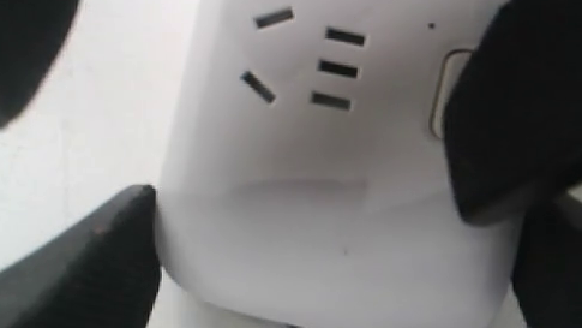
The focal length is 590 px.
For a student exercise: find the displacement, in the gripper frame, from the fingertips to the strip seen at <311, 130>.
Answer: Left: 0 inches, up: 1 inch and back: 0 inches
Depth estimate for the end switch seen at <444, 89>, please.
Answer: 4 inches
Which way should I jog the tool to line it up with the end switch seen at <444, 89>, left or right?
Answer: Right
